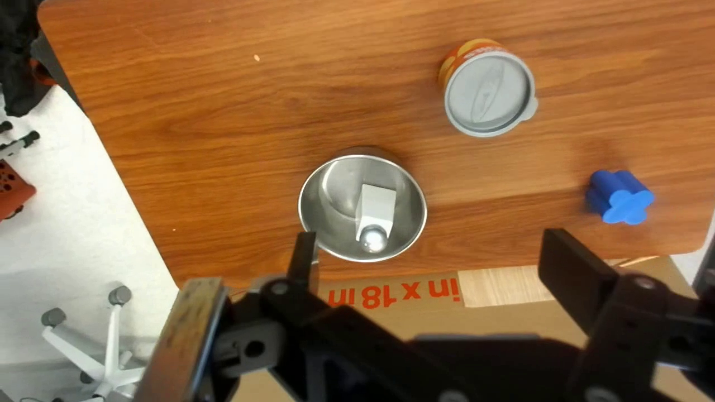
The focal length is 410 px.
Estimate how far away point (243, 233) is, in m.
0.461
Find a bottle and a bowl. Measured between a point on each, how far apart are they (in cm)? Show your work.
Bottle: at (376, 208), depth ≈ 38.4 cm
Bowl: at (412, 215), depth ≈ 39.8 cm
Difference across the image ≈ 3.7 cm
Depth difference = 39.8 − 38.4 = 1.4 cm
Distance = √(difference across the image² + depth difference²) = √(3.7² + 1.4²) = 4.0 cm
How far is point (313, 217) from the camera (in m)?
0.400
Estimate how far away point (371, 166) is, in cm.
39.9
